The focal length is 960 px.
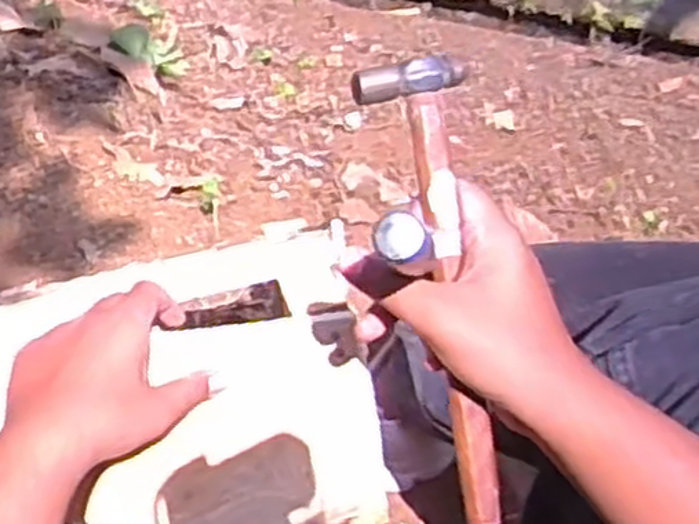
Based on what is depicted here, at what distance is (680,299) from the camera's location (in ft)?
1.942

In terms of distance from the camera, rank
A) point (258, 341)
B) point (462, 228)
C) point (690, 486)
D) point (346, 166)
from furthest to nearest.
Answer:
1. point (346, 166)
2. point (258, 341)
3. point (462, 228)
4. point (690, 486)

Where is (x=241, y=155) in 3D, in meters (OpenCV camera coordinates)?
(-0.168, -0.166, 1.480)

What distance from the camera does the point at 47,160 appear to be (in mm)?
1205

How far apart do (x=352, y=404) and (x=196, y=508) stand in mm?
124

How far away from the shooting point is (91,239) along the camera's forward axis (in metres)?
1.072

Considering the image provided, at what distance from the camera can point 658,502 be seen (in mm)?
476

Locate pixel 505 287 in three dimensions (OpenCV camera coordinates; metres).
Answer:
(0.078, 0.013, 0.504)

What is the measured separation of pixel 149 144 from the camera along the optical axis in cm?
131.0

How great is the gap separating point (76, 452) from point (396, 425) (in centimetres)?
41.3

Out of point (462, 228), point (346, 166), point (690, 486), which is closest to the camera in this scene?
point (690, 486)

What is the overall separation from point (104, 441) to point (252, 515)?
5.90 inches

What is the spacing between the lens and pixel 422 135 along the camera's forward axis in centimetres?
52.2

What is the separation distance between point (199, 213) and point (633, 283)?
679 mm

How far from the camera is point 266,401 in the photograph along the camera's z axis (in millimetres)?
642

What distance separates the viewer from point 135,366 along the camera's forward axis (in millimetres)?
570

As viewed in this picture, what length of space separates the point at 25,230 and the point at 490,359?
0.711 m

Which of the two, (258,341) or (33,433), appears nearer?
(33,433)

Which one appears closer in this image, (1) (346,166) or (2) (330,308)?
(2) (330,308)

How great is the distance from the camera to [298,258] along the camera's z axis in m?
0.733

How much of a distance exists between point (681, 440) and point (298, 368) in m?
0.245

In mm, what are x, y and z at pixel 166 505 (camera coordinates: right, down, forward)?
(-122, 161, 633)

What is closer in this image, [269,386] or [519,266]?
[519,266]
